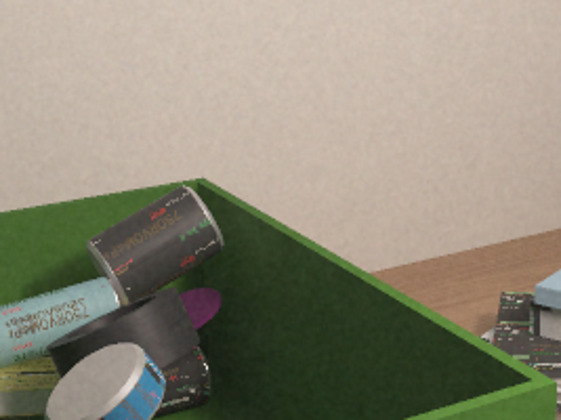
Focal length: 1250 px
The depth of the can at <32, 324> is 43.8 inches.
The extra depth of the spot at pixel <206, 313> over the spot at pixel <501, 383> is 14.5 inches.
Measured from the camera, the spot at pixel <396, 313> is 39.3 inches away.
